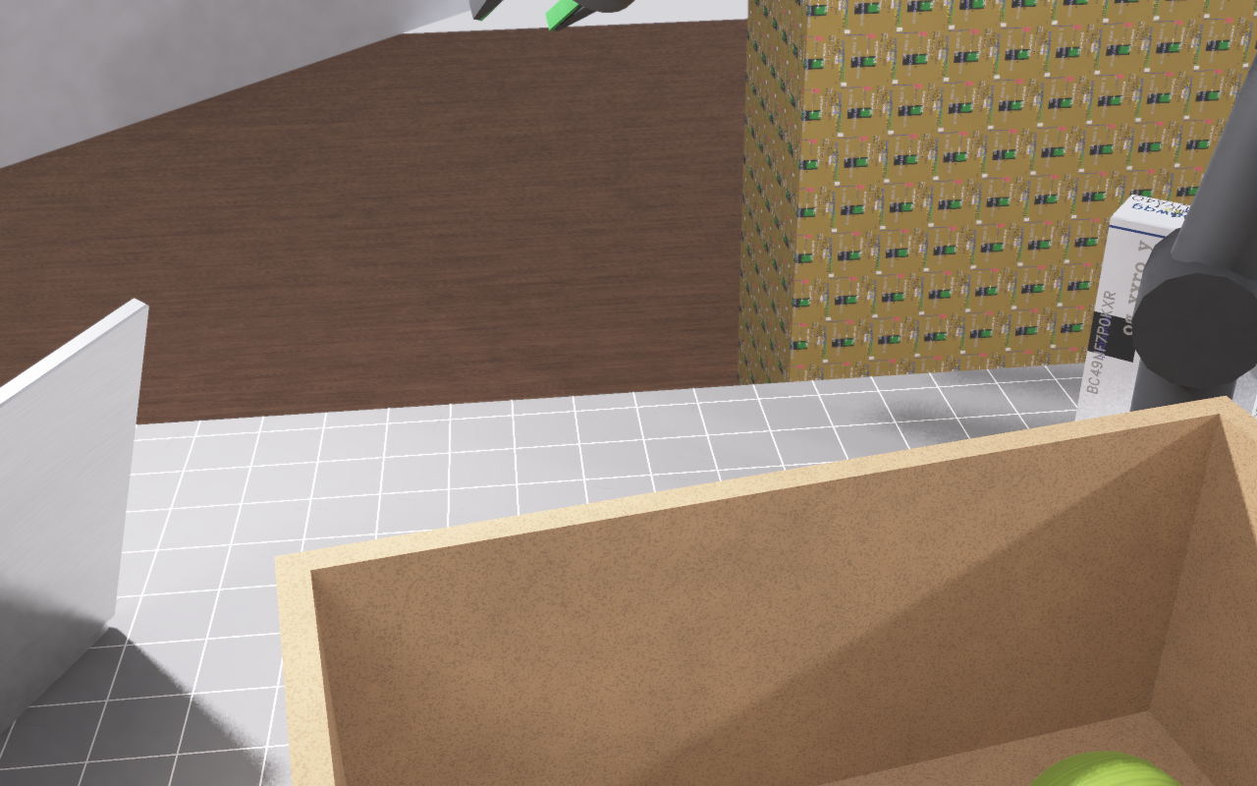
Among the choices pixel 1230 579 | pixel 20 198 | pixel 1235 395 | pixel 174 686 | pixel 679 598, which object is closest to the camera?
pixel 679 598

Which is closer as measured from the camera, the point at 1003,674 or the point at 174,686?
the point at 1003,674

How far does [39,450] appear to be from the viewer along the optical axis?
1.858 ft

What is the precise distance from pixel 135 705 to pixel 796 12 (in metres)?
1.46

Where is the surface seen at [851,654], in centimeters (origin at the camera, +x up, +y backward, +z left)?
(-11.2, -57.5, -9.6)

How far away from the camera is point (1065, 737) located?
0.63m

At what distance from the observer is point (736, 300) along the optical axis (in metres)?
2.89

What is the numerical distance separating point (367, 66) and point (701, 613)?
4.17 m

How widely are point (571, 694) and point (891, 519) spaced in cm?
14.8

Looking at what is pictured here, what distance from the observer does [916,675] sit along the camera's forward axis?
1.943 ft

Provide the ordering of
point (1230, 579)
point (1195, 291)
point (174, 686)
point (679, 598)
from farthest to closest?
1. point (174, 686)
2. point (1195, 291)
3. point (1230, 579)
4. point (679, 598)

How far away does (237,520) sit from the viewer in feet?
2.64

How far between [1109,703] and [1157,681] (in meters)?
0.03

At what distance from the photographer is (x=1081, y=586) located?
0.59 metres

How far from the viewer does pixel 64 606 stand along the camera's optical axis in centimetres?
65.5

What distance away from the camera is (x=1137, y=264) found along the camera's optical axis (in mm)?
724

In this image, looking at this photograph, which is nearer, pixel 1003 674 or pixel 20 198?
pixel 1003 674

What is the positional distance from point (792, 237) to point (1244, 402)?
1.29 metres

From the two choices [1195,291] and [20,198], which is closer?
[1195,291]

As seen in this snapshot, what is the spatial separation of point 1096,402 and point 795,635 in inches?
12.06

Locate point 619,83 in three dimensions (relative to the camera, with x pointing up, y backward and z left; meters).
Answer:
(0.979, -4.244, 0.029)

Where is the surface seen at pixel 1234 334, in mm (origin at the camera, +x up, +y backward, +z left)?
(27, -625, -282)

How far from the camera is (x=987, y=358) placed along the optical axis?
6.885ft
